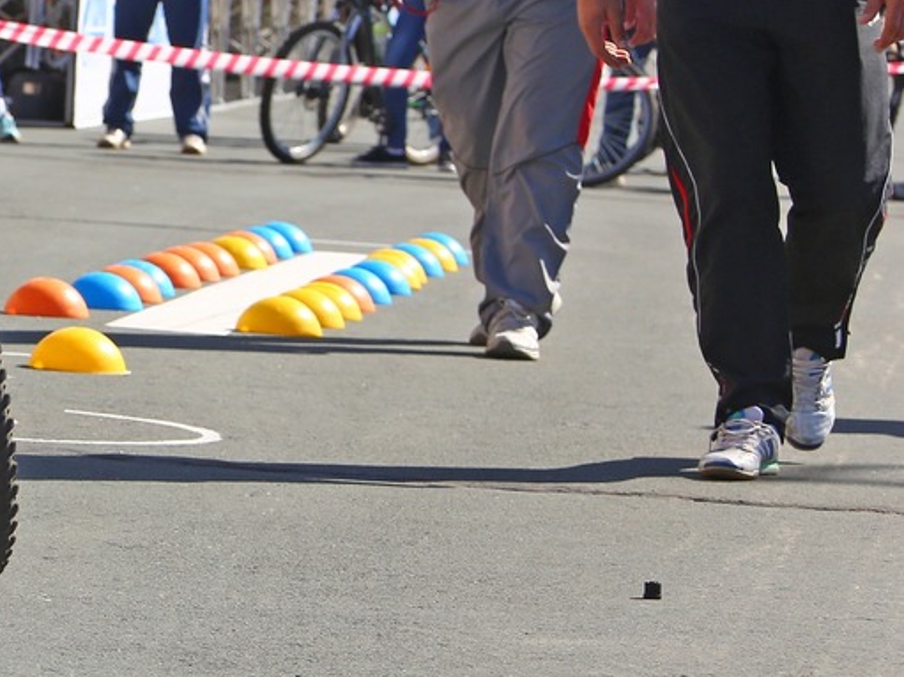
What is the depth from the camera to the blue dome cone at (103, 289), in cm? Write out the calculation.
Edge pixels: (74, 287), (139, 294)
Actual span across the view: about 20.4 cm
Span in the image = sqrt((139 - 74)^2 + (294 - 287)^2) = 65 px
Focal length: about 5710 px
Distance from the camera = focal length * actual span / span in the image = 5710 * 20.4 / 65 = 1792.1 cm
